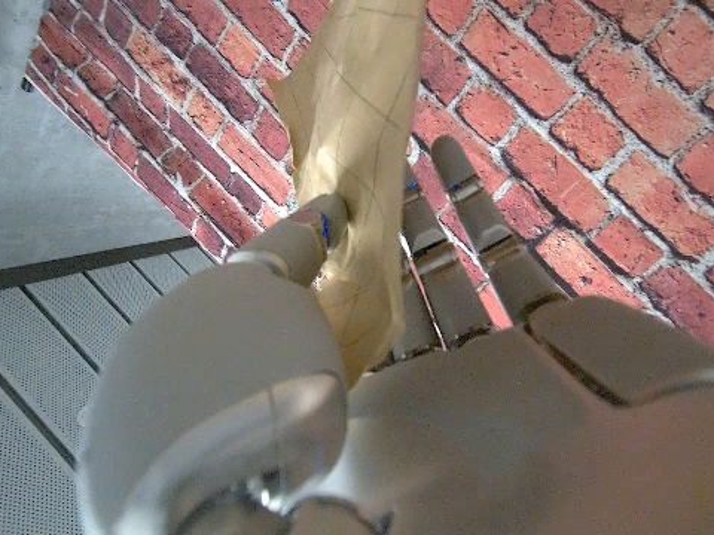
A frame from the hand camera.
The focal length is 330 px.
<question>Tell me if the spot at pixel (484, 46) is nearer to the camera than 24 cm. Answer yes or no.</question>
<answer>no</answer>
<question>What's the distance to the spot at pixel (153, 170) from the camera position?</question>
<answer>78.2 cm or so.</answer>
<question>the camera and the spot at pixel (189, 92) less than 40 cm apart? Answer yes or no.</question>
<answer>no</answer>
